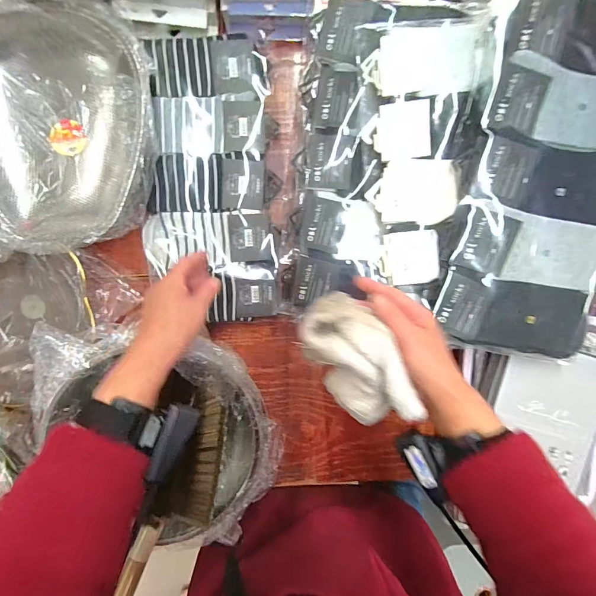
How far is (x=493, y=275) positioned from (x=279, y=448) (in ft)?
1.210

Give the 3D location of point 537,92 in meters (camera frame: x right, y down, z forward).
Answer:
(0.277, -0.237, 0.412)

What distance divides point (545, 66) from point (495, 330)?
30.7cm

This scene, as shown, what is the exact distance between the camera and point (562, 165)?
0.417 metres

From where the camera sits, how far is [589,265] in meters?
0.434

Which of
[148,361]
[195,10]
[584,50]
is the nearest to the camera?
[148,361]

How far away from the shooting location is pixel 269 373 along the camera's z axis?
0.590 metres

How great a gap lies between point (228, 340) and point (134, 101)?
35.3 centimetres

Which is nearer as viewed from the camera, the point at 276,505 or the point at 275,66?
the point at 275,66

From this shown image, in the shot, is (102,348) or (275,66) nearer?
(102,348)

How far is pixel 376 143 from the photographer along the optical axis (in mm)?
460

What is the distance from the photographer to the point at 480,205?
429 millimetres

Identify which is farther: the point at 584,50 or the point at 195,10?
the point at 195,10

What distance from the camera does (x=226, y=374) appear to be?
0.468 metres

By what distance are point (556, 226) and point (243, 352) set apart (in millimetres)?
458

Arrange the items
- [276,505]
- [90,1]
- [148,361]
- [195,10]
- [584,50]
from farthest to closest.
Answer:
[276,505] → [195,10] → [90,1] → [584,50] → [148,361]

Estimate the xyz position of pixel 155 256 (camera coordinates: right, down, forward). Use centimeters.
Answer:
(-21.2, -6.1, 53.1)

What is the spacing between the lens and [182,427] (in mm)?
338

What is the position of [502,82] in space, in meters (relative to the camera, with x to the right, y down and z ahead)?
(0.236, -0.249, 0.411)

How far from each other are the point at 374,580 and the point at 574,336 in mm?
386

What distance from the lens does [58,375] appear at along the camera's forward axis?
0.459 m

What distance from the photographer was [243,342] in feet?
1.900

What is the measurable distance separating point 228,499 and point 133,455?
26.5cm
